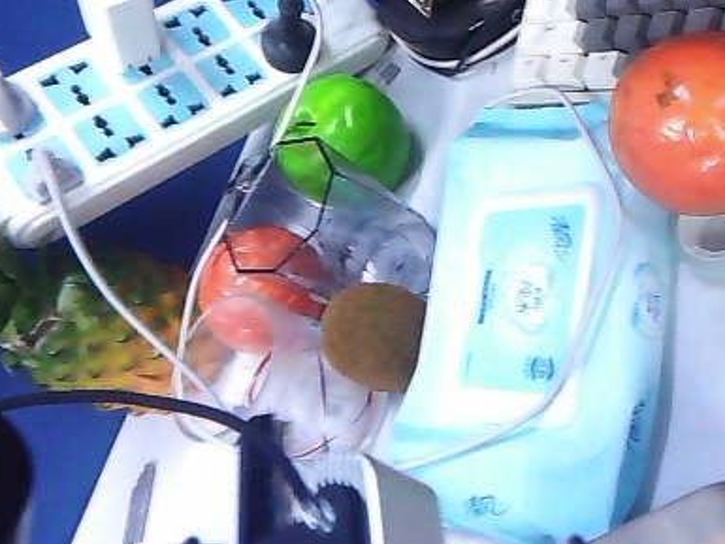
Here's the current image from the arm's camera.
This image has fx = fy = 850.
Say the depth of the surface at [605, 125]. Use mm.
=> 401mm
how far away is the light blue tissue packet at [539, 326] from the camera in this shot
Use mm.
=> 386mm
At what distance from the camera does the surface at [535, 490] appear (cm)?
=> 36.7cm
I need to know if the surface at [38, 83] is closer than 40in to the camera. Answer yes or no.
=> Yes
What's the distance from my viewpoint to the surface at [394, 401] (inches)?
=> 19.2in
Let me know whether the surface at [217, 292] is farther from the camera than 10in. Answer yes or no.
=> Yes
